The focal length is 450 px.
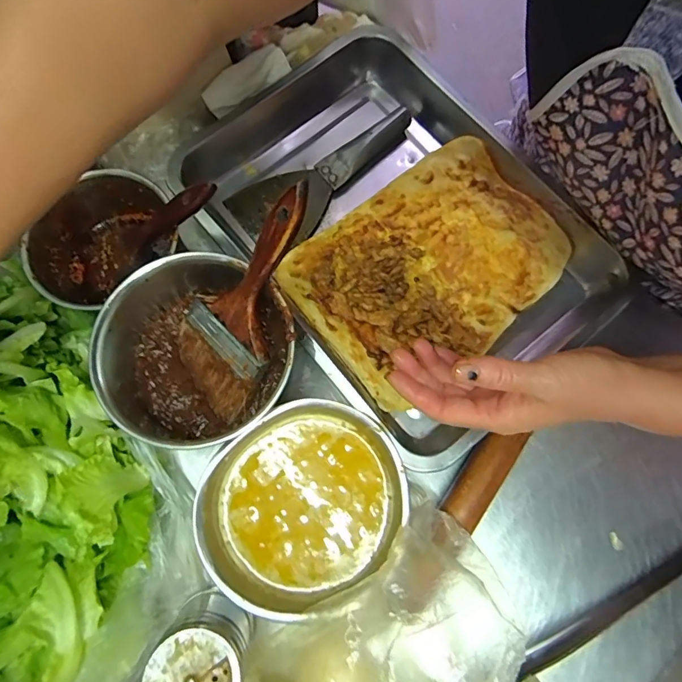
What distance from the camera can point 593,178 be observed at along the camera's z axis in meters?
0.28

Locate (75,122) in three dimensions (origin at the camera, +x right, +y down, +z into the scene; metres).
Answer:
(-0.141, -0.117, 0.240)

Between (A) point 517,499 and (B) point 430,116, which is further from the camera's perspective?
(B) point 430,116

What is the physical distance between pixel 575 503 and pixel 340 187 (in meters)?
0.38

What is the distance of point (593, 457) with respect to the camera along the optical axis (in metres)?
0.41

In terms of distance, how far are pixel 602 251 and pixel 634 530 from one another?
0.814ft

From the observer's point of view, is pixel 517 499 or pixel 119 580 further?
pixel 517 499

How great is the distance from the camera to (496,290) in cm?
44.4

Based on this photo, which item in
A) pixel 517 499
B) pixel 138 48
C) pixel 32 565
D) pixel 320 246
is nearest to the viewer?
pixel 138 48

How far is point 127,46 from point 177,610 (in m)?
0.40

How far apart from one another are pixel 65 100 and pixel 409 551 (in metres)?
0.34

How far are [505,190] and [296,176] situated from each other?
0.22 m

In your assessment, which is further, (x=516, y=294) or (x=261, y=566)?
(x=516, y=294)

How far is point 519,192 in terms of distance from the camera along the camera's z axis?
44.0cm

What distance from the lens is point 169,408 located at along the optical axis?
39.1 centimetres

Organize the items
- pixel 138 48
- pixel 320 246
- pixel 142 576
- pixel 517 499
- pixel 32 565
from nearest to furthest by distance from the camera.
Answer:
pixel 138 48
pixel 32 565
pixel 142 576
pixel 517 499
pixel 320 246

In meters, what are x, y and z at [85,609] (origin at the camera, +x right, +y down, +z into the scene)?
(-0.183, 0.193, 0.321)

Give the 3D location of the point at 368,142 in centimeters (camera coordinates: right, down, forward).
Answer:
(3.0, -21.2, 48.1)

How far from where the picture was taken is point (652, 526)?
38.9 centimetres

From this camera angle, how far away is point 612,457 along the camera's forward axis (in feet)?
1.33

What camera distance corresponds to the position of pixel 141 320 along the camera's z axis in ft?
1.34

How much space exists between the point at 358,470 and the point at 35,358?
283 mm

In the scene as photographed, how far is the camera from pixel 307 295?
454mm
